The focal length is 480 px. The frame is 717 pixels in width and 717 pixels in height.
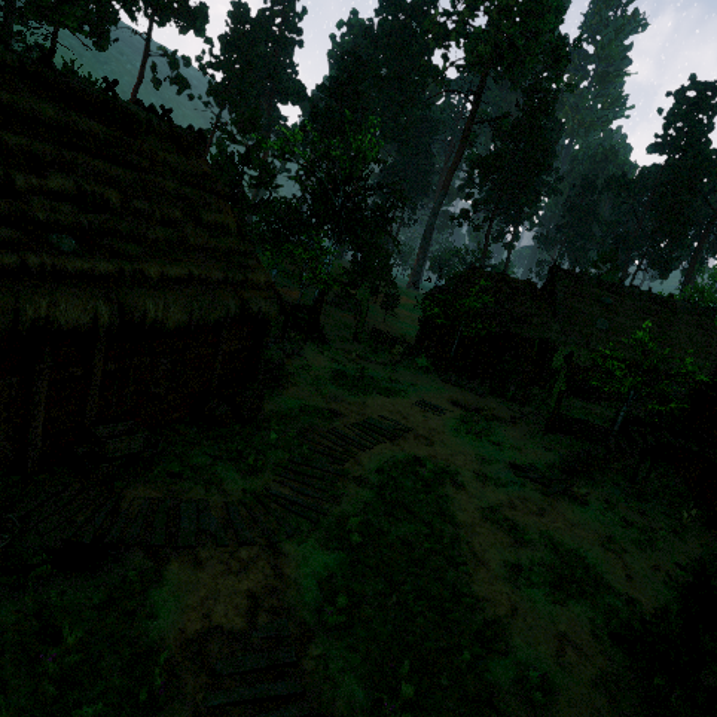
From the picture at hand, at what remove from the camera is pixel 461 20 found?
191 feet

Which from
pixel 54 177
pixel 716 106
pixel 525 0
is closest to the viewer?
pixel 54 177

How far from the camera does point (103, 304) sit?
9.38m

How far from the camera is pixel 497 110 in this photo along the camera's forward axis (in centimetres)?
7797

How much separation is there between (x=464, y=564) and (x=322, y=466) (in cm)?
433

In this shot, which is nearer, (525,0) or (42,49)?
(42,49)

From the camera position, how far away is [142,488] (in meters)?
9.89

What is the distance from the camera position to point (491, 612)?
926 centimetres

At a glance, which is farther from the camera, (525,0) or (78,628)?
(525,0)

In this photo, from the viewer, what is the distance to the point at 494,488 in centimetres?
1399

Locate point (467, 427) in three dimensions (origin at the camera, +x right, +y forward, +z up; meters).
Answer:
(4.28, 18.32, -2.72)

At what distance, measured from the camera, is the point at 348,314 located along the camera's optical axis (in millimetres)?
42334

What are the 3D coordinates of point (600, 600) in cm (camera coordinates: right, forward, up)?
(553, 1057, -553)

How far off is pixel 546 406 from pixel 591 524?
40.1 feet

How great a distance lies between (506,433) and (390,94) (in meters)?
59.8

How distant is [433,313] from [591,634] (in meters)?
19.0

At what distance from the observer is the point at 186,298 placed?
454 inches

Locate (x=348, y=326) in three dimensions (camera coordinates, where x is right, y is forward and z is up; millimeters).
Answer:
(-662, 36151, 2369)

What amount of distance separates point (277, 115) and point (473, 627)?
7394 cm

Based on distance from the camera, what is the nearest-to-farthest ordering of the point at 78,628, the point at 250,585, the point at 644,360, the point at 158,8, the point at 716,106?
the point at 78,628, the point at 250,585, the point at 644,360, the point at 158,8, the point at 716,106

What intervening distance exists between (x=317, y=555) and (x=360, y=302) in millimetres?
21697

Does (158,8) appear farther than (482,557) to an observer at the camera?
Yes

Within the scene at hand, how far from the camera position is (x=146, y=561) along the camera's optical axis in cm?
797
